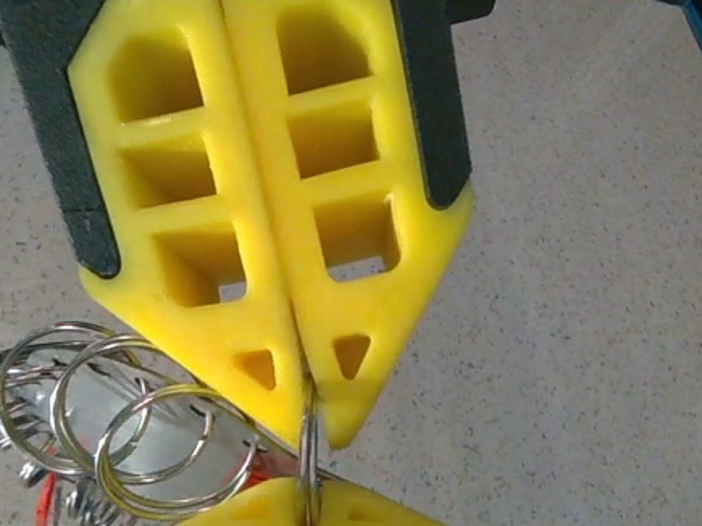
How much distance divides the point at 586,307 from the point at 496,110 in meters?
0.189

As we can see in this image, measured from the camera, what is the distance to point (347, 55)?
0.082 metres

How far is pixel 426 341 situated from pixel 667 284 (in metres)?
0.226

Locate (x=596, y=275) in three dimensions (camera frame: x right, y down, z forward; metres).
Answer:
(0.186, 0.010, 0.496)

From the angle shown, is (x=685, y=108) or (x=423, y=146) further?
(x=685, y=108)

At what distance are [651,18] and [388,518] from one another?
2.561 feet

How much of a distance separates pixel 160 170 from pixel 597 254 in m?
0.479

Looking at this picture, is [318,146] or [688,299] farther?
[688,299]

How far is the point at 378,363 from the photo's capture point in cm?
8.3

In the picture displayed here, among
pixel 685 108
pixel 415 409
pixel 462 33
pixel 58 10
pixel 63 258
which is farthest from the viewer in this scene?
pixel 685 108

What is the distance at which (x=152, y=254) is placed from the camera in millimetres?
78

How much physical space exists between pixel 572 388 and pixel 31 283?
1.149 feet

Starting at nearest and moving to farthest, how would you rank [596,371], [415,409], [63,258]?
[63,258] < [415,409] < [596,371]

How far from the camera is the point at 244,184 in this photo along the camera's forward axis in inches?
3.02

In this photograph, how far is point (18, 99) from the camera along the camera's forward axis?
1.332ft

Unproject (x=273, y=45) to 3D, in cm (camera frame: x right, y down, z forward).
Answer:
(-0.9, -2.6, 7.5)

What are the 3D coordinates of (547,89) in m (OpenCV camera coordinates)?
(0.179, -0.158, 0.595)

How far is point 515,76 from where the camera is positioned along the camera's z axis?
590 millimetres

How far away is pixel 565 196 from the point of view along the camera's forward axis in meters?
0.530

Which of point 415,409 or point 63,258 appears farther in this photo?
point 415,409

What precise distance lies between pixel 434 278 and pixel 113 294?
0.041 metres

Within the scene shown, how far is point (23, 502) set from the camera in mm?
292

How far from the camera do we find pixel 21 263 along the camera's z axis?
1.153ft
